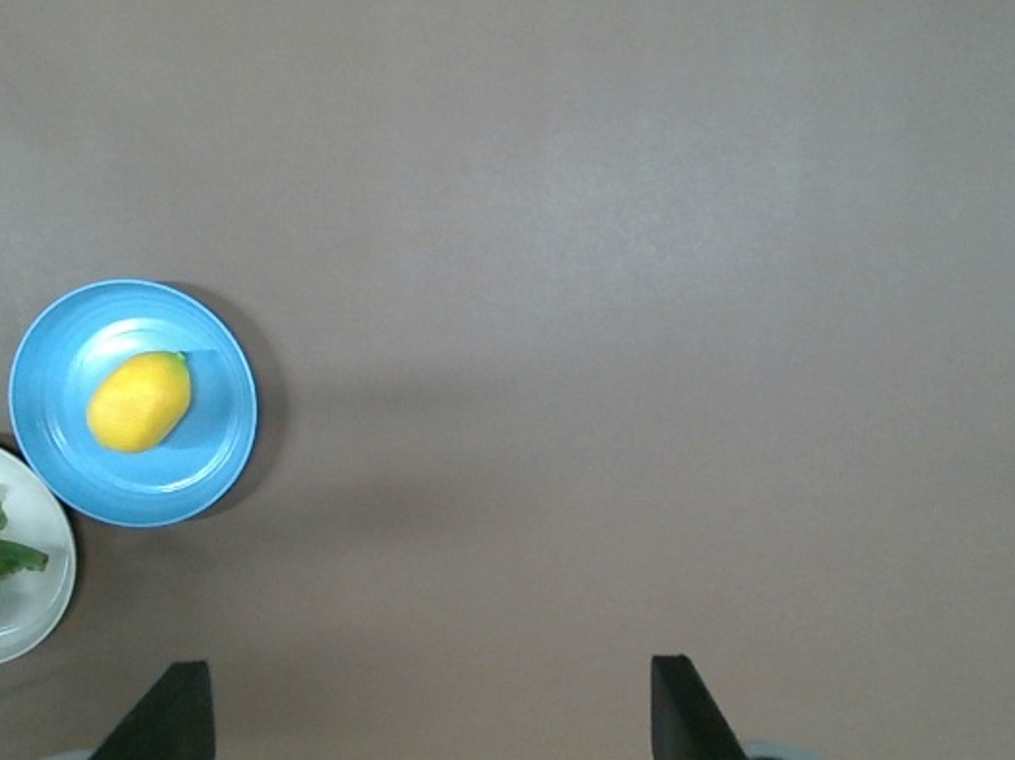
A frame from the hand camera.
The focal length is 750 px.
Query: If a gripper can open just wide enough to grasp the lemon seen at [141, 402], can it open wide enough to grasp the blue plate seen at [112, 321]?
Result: No.
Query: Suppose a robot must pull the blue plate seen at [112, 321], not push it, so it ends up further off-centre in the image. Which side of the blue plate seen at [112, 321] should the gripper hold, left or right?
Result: Left.
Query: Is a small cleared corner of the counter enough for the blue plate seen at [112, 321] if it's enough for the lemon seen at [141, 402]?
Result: No.
